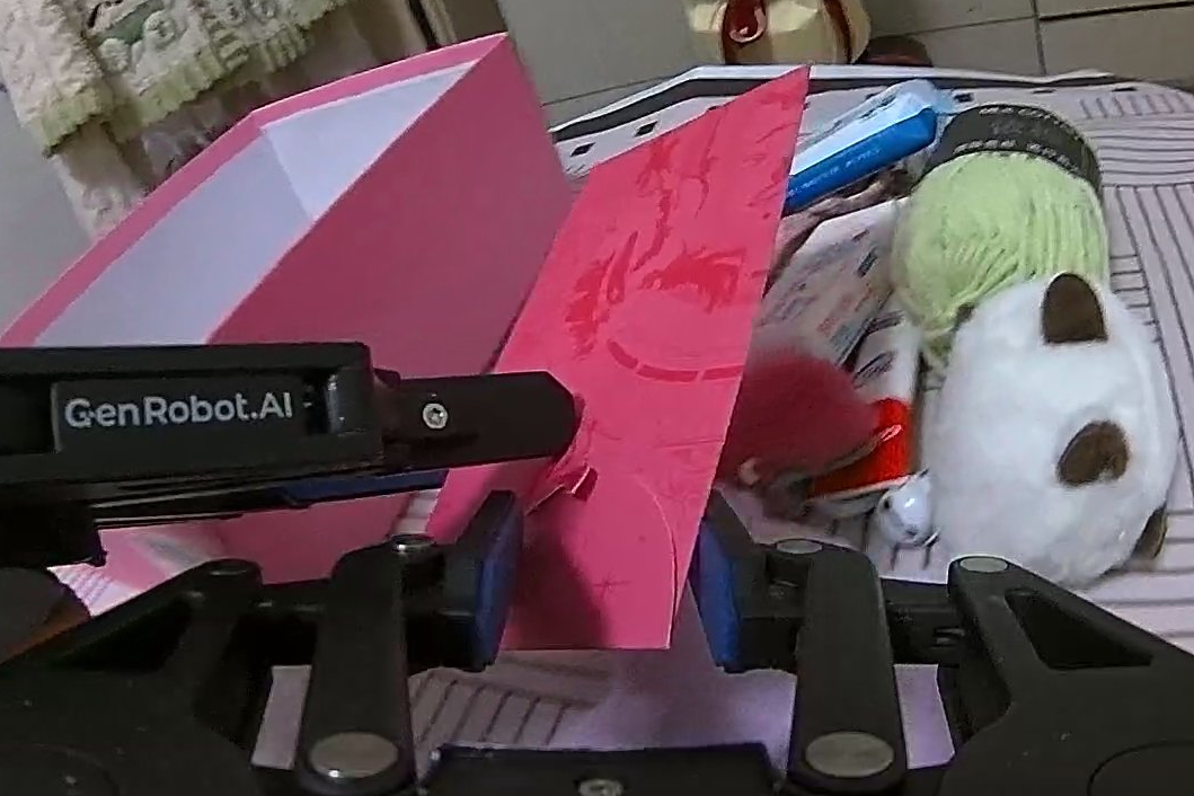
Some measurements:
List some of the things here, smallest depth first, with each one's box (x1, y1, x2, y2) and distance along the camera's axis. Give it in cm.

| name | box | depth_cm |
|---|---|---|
| white plush toy | [925, 274, 1179, 586] | 17.5 |
| green yarn ball | [893, 152, 1108, 369] | 24.3 |
| red plush item | [717, 338, 874, 485] | 24.6 |
| blue plastic package | [784, 80, 953, 214] | 31.9 |
| pink box | [0, 36, 572, 585] | 33.6 |

